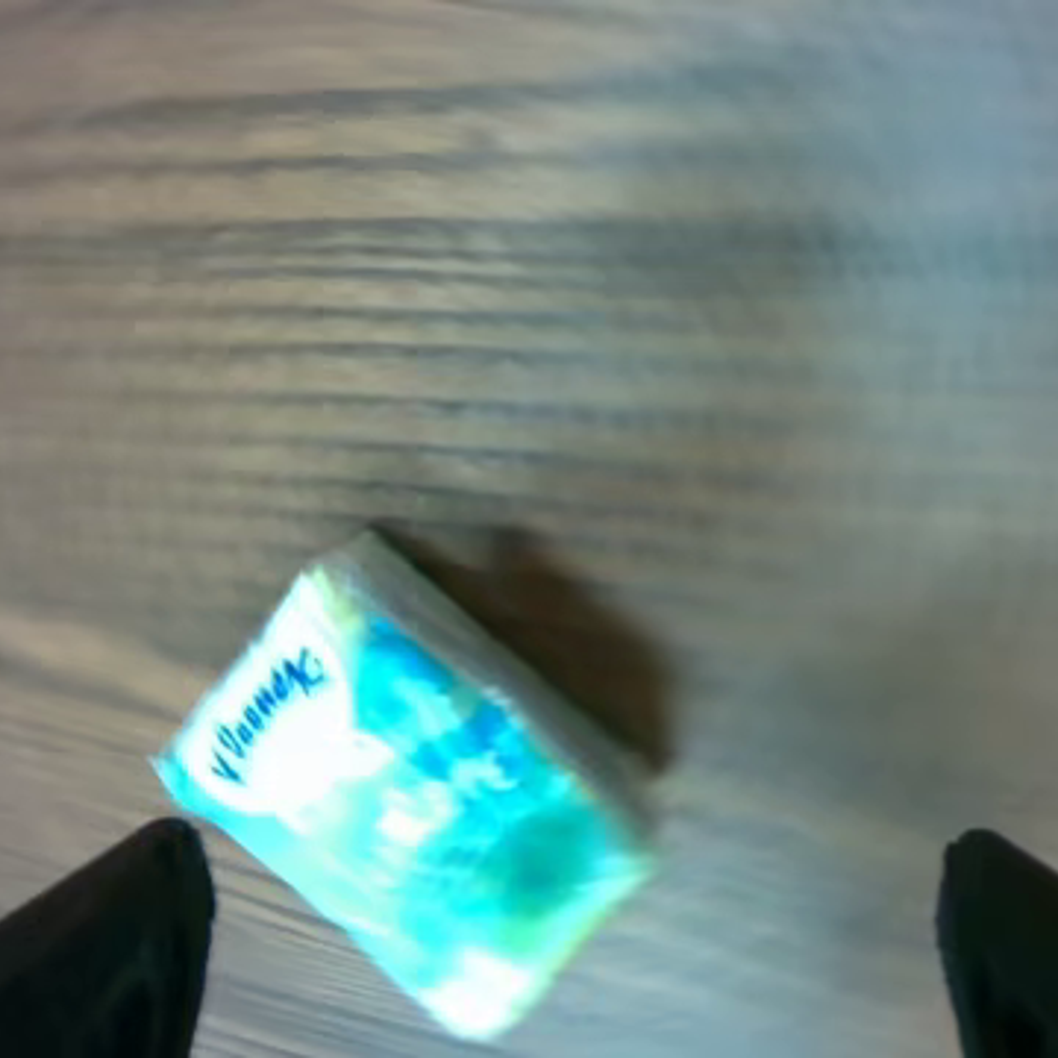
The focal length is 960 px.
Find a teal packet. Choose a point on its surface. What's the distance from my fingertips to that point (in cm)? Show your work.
Where the fingertips would meet: at (595, 875), depth ≈ 9.5 cm
Teal packet: at (386, 759), depth ≈ 15.0 cm
Ahead = object depth − fingertip depth = 15.0 − 9.5 = 5.5 cm
Right of the fingertips ≈ -3.3 cm
Down from the fingertips ≈ 0.2 cm
Total distance = √(ahead² + right² + down²) = √(5.5² + (-3.3)² + 0.2²) = 6.4 cm
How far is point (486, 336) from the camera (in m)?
0.164
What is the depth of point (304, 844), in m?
0.157
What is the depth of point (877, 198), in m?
0.150
